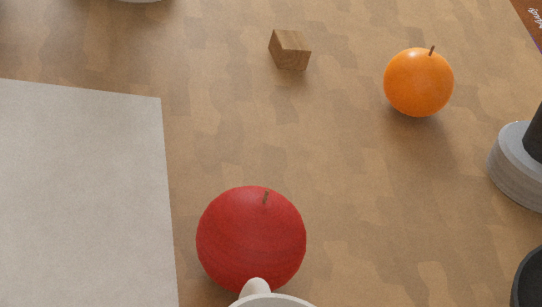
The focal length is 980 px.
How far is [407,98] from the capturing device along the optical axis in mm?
828

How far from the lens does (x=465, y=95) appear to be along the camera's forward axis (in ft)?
2.988

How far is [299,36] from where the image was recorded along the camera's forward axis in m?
0.875

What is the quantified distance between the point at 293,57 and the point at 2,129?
0.273 meters

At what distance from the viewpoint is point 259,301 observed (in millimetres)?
508

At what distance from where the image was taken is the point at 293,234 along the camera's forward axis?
0.608m

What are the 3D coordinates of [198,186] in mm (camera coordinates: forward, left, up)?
(711, 53, -24)

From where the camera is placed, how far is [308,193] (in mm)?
737

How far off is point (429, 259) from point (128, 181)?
22.5 cm

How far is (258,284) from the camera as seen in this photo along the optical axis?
53.1cm

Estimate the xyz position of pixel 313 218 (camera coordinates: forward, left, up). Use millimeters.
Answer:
(715, -32, -48)

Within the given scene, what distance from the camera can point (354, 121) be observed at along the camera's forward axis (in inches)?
32.66
